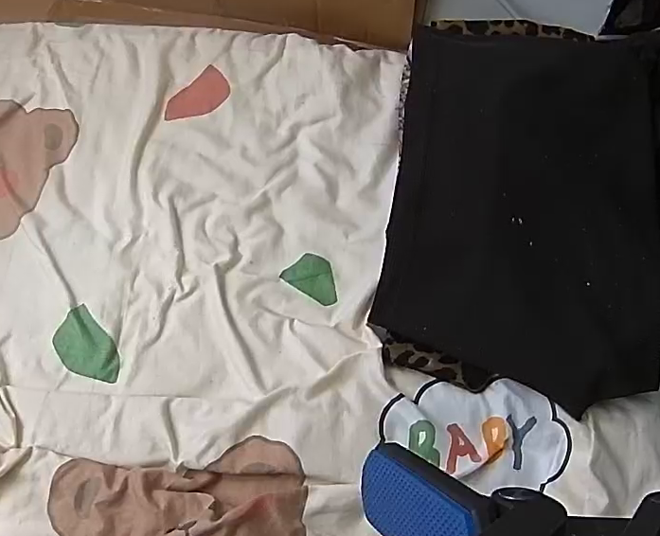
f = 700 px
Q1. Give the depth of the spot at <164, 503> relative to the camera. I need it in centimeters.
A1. 52.7 centimeters from the camera.

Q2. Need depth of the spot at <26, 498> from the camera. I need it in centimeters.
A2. 51.9 centimeters from the camera.

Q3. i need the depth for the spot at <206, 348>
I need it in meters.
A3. Its depth is about 0.602 meters.

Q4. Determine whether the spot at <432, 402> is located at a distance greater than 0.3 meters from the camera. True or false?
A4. True

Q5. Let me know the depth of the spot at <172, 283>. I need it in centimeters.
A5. Roughly 62.7 centimeters from the viewpoint.

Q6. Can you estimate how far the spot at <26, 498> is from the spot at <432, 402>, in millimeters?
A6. Straight line: 346 millimeters.

